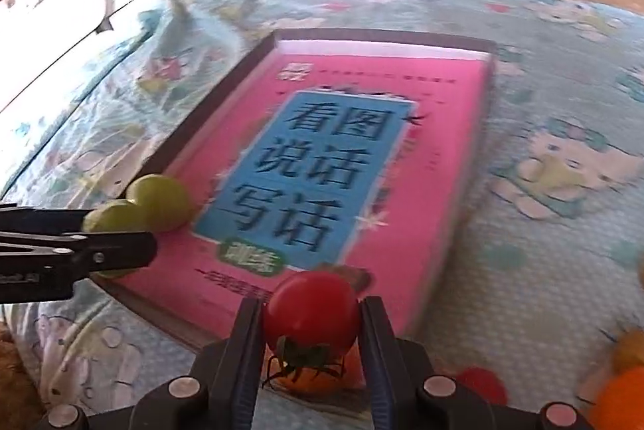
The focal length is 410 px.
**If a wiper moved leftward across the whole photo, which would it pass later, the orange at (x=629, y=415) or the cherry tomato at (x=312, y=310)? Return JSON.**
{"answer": "the cherry tomato"}

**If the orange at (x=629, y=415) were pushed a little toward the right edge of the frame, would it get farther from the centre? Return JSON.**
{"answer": "yes"}

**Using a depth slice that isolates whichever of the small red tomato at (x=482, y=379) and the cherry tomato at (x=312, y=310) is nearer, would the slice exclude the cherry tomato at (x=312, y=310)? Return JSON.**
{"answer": "no"}

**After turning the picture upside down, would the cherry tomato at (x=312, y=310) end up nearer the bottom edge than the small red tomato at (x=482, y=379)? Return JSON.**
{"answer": "yes"}

